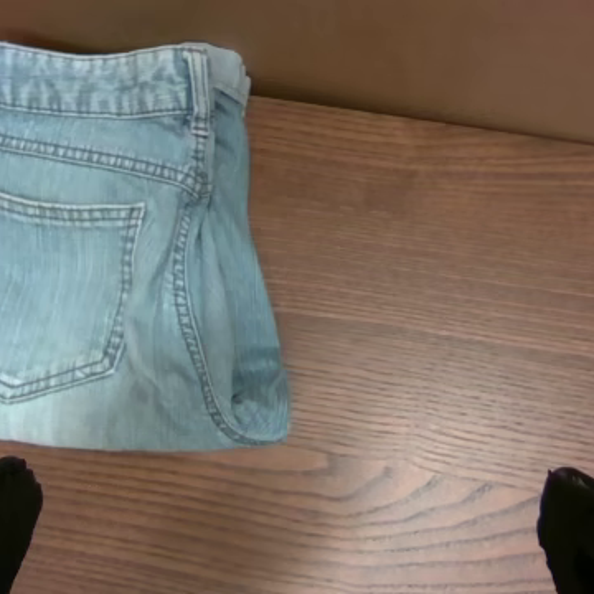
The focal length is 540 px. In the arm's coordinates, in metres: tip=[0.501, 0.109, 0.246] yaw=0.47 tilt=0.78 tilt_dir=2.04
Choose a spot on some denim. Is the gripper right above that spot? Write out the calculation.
Denim: at (68, 330)
Going straight down, the gripper lands at: (286, 480)
Offset right in the picture ≈ -0.136 m
Offset up in the picture ≈ 0.088 m
Picture right, in the arm's axes = (cos(yaw), sin(yaw)) = (cos(0.47), sin(0.47)) = (0.892, 0.453)
Picture up, in the arm's axes = (-sin(yaw), cos(yaw)) = (-0.453, 0.892)
Move = offset right × picture right + offset up × picture up = -0.136 × (0.892, 0.453) + 0.088 × (-0.453, 0.892) = (-0.161, 0.017) m
Goal = tip + move = (0.501, 0.109) + (-0.161, 0.017) = (0.340, 0.126) m
Distance to move = √((-0.161)² + 0.017²) = 0.162 m
Lined up (within 0.02 m)? 0.162 ≥ 0.02, so no
